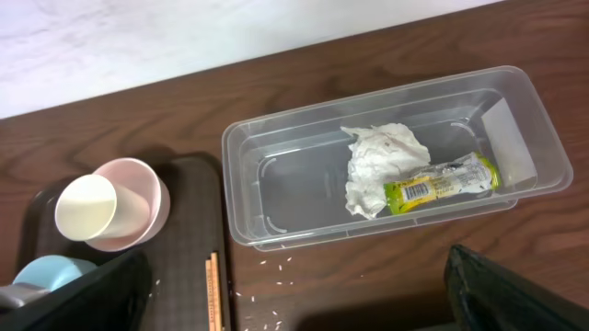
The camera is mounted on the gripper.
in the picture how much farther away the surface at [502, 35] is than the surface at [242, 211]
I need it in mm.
104 mm
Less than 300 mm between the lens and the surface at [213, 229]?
no
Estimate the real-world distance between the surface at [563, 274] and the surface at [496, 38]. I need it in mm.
318 mm
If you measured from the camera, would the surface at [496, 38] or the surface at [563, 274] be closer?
the surface at [563, 274]
